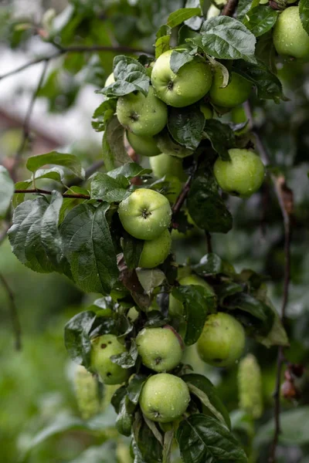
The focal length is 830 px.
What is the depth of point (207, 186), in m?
0.930
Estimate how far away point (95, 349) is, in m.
0.897
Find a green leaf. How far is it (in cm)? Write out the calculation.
Pixel: (89, 248)
Edge pixels: (81, 204), (99, 292)
Span in the image = sqrt((99 - 81)^2 + (292 - 204)^2) = 90 px
True span ≈ 8.6 cm
Distance from the camera = focal length * true span / span in the image = 830 * 8.6 / 90 = 79.3 cm
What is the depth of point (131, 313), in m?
0.912
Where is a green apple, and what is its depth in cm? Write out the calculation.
Pixel: (181, 81)
Edge pixels: (151, 79), (211, 82)
Span in the image = sqrt((211 - 151)^2 + (82 - 79)^2) = 60 px
True span ≈ 6.0 cm
Distance from the camera = focal length * true span / span in the image = 830 * 6.0 / 60 = 83.0 cm
